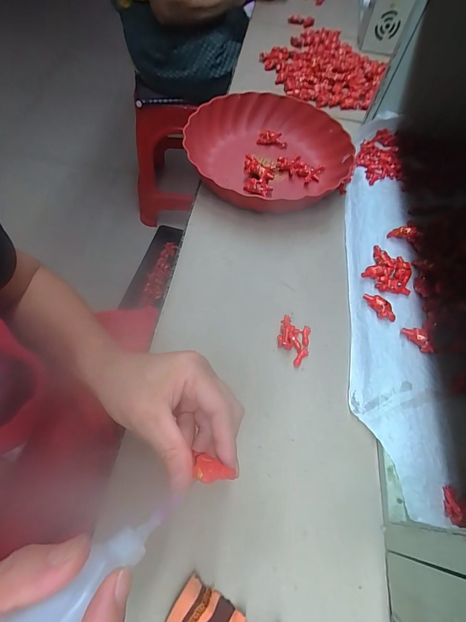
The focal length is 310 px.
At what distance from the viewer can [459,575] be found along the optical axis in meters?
0.19

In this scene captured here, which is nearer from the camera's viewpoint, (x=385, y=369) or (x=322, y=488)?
(x=322, y=488)

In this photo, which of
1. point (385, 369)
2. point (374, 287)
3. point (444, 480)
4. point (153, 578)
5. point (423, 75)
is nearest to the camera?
point (153, 578)

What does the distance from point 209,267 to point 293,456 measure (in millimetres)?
237

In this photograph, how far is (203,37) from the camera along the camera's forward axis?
2.592 ft

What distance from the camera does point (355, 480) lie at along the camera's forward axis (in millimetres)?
293

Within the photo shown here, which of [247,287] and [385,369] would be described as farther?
[247,287]

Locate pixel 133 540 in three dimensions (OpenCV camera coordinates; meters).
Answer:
(-0.048, 0.110, 0.150)

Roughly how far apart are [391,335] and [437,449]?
119 mm

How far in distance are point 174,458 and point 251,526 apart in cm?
13.1

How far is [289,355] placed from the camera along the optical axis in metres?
0.35

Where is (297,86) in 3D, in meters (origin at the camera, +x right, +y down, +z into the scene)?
(0.121, -0.420, 0.583)

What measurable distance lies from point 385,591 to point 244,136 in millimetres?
590

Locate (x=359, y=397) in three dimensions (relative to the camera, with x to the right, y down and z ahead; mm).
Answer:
(132, 91, 327)

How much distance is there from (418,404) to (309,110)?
0.44 meters

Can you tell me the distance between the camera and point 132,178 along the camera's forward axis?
1.42 meters

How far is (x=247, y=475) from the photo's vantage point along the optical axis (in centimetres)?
28.8

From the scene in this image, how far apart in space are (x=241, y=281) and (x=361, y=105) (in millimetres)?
452

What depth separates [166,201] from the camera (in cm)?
127.9

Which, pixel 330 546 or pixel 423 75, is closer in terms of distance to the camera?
pixel 330 546

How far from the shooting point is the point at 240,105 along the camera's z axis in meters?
0.50

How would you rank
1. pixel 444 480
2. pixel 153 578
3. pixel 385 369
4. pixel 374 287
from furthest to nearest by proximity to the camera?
pixel 374 287
pixel 385 369
pixel 444 480
pixel 153 578

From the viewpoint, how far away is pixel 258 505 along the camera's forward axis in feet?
0.91
